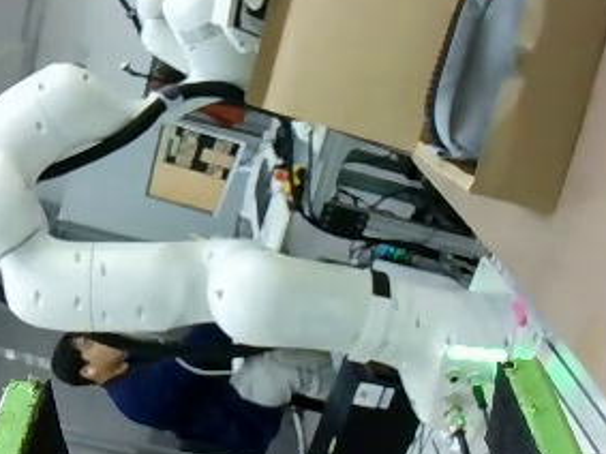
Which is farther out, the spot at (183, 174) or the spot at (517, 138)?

the spot at (183, 174)

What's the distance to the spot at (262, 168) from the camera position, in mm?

about 3156 millimeters

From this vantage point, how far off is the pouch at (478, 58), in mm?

about 716 millimeters

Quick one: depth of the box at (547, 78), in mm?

about 646 millimeters

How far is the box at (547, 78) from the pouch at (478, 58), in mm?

about 88 millimeters

